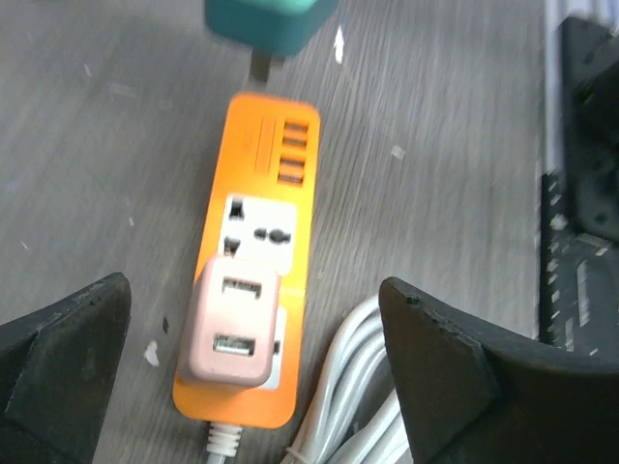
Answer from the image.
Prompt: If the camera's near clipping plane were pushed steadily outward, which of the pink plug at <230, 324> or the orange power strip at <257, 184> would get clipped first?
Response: the pink plug

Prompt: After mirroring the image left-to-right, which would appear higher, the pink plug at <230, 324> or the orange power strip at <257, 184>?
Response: the orange power strip

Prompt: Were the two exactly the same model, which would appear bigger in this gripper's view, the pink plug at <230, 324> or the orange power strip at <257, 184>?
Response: the pink plug

